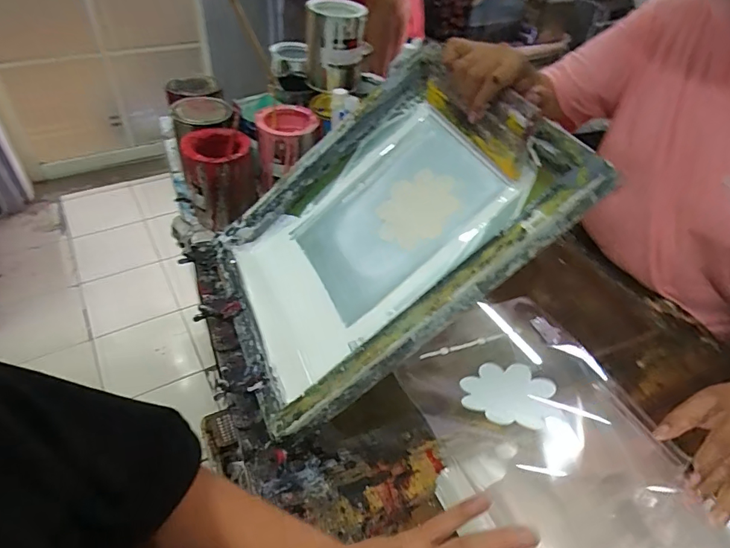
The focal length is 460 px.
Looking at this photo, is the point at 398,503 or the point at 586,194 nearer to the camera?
the point at 586,194

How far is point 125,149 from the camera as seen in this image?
97.85 inches

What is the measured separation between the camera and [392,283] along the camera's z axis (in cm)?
56.1

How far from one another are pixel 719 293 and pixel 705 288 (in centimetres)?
2.8

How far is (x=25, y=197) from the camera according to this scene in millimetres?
2298

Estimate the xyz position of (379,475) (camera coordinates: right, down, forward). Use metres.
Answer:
(0.017, 0.237, 0.539)

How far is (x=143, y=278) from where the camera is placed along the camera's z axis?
1.83 meters

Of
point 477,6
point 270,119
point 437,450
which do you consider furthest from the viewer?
point 477,6

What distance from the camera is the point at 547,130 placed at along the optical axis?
485 mm

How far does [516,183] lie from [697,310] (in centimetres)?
53.9

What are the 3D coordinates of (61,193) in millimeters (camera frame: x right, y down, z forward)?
(-1587, -421, 2384)

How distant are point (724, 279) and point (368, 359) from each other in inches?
25.91

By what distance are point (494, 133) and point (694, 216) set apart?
0.43 meters

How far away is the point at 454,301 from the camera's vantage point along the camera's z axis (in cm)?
46.9

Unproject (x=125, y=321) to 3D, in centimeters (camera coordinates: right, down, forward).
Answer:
(-93.1, 18.6, 177.6)

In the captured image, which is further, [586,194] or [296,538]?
[586,194]

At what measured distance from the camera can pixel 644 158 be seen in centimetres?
76.7

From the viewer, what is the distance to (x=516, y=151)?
0.50 m

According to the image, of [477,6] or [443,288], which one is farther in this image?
[477,6]

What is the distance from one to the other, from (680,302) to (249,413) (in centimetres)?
74.7

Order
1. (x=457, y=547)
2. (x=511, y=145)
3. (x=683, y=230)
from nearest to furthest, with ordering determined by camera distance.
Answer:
1. (x=457, y=547)
2. (x=511, y=145)
3. (x=683, y=230)

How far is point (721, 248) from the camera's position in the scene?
71.9cm

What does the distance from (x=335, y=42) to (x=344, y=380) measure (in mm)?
670
